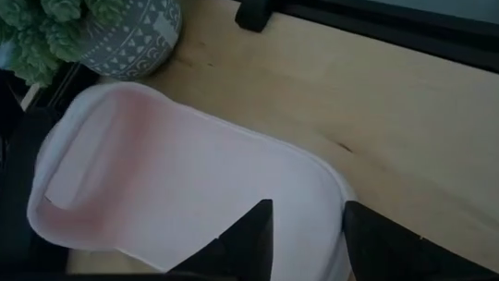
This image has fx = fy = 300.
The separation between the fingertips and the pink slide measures 11 cm.
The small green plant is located 20 cm from the end effector's fingertips.
